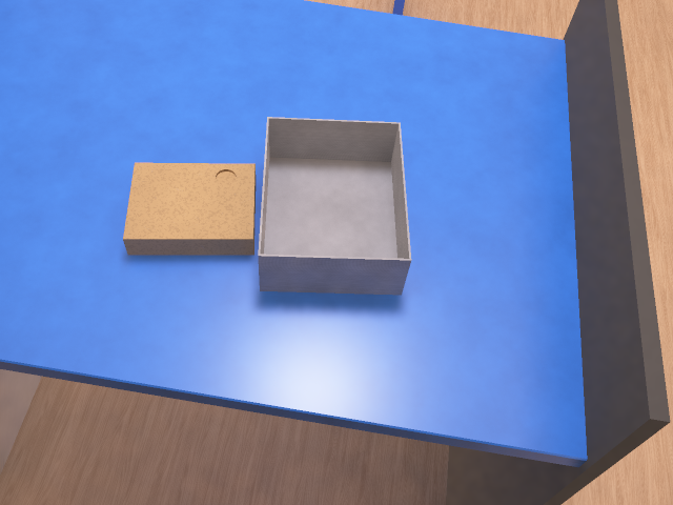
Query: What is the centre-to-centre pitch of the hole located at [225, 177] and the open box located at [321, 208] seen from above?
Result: 156 mm
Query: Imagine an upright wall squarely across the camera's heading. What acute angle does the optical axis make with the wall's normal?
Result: 56°
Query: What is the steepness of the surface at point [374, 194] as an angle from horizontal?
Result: 0°
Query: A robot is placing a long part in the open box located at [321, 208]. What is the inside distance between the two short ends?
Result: 230 mm
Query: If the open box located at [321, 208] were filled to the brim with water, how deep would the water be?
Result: 83 mm
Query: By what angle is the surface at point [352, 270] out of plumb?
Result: 0°
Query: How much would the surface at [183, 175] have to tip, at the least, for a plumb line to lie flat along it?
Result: 90°
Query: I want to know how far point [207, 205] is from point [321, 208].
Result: 163 mm
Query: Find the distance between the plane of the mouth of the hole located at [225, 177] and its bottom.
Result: 4 mm
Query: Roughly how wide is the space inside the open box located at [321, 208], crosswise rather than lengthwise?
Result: 184 mm
